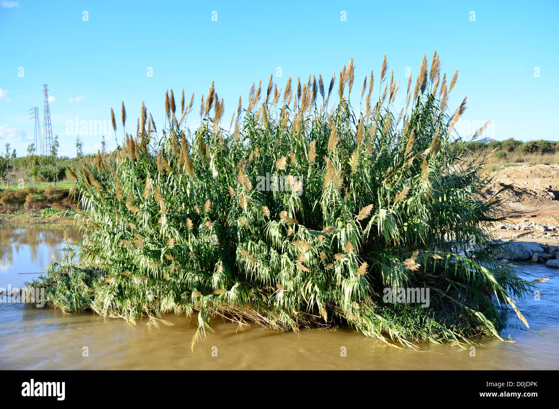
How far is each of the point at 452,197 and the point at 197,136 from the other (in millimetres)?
3780

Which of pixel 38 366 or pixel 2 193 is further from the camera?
pixel 2 193

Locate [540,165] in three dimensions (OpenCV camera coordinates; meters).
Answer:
(16.39, -2.43, 22.98)

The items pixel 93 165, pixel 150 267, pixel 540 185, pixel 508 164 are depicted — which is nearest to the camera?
pixel 150 267

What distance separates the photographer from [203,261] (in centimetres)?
505

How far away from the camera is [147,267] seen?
5.11 metres

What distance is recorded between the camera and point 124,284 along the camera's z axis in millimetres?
5375

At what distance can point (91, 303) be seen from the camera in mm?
6020

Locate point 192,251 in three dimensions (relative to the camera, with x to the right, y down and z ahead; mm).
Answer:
(-1159, 624, 4867)

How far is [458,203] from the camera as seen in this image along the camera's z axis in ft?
16.8

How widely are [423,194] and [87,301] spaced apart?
550 centimetres

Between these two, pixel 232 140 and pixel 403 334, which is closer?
pixel 403 334

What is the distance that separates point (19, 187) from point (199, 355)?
25.6 metres

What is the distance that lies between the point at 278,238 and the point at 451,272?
8.92ft

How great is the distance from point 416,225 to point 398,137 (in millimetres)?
1493

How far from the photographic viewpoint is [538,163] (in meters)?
27.5

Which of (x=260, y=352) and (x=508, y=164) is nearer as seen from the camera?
(x=260, y=352)

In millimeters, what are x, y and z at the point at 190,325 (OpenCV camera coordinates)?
(-1349, 1834, 5531)

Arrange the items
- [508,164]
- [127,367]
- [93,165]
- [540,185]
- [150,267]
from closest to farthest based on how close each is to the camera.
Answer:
[127,367] → [150,267] → [93,165] → [540,185] → [508,164]

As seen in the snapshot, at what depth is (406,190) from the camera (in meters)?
4.48

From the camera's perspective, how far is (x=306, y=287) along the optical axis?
4.82 meters

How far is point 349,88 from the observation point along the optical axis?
18.1 feet
